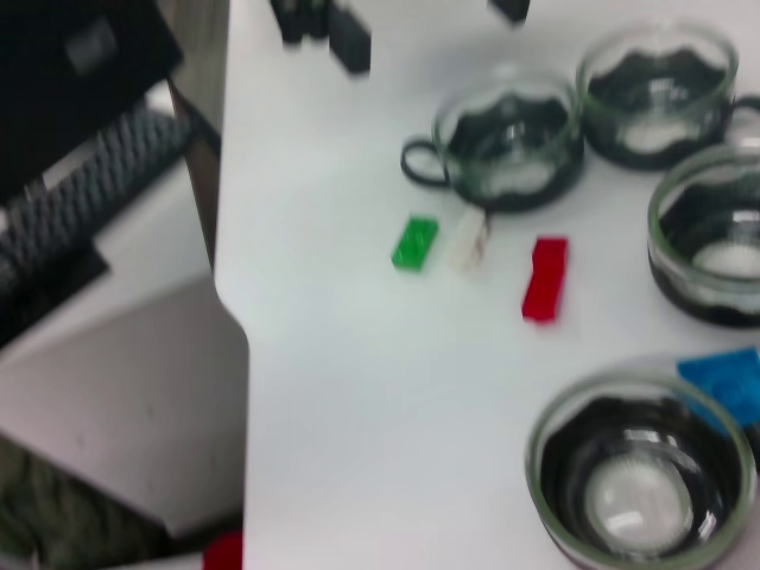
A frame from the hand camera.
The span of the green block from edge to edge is 1.8 cm.
